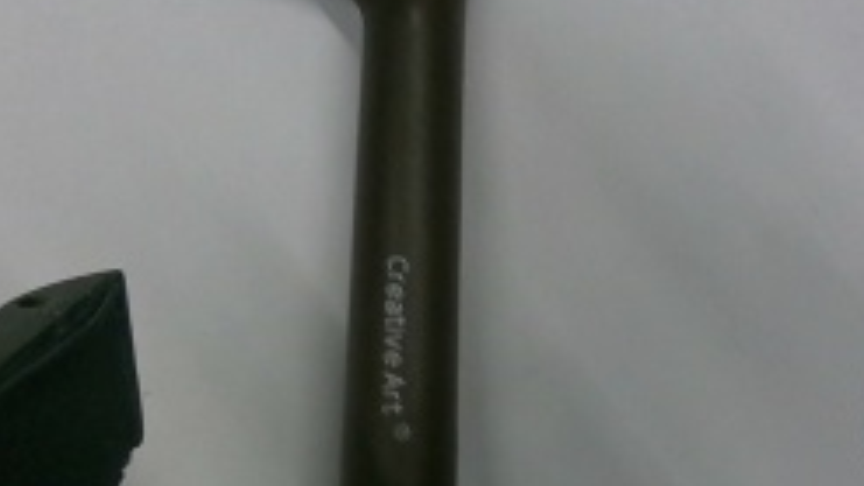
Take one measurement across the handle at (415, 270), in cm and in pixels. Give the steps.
Real span: about 1.8 cm
Edge pixels: (353, 268), (458, 272)
Span in the image = sqrt((458 - 353)^2 + (272 - 268)^2) = 105 px
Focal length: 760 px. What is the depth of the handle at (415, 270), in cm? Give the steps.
Depth = focal length * real span / span in the image = 760 * 1.8 / 105 = 13.0 cm
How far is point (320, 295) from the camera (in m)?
0.139
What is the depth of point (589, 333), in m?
0.142
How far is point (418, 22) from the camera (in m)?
0.133
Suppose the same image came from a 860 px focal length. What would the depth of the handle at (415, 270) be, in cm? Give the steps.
Depth = focal length * real span / span in the image = 860 * 1.8 / 105 = 14.7 cm
